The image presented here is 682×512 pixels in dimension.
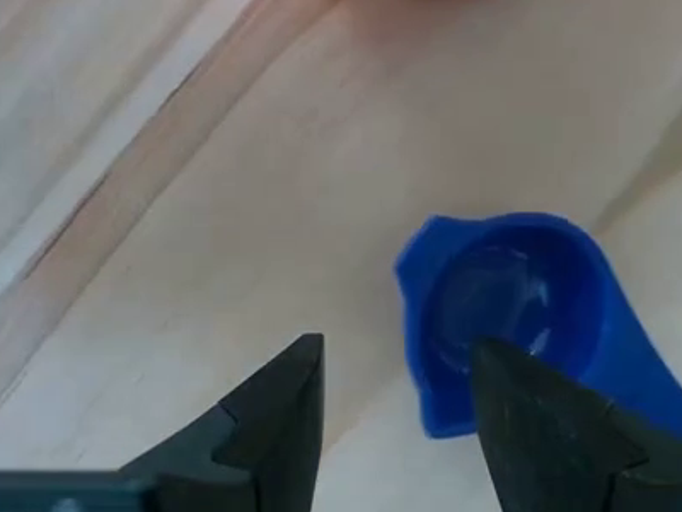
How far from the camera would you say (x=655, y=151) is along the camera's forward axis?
5.94 inches

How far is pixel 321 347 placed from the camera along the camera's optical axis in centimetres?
10.1

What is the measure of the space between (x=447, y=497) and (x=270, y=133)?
114 mm

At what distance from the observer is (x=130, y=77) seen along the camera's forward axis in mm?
124

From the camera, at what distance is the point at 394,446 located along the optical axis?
0.503 ft

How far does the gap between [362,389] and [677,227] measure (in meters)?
0.10

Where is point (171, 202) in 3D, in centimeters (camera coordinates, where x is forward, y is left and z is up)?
(13.0, 4.0, 1.3)

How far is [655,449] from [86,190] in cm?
12.0

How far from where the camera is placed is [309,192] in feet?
0.45

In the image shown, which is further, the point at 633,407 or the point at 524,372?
the point at 633,407

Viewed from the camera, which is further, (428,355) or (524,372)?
(428,355)

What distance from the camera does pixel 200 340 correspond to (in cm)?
13.8

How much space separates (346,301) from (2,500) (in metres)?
0.11

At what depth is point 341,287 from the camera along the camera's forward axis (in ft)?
0.47

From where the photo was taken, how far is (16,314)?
0.13 meters

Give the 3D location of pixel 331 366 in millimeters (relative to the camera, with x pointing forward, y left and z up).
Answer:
(145, 2, -29)

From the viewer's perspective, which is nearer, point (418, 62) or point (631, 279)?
point (418, 62)
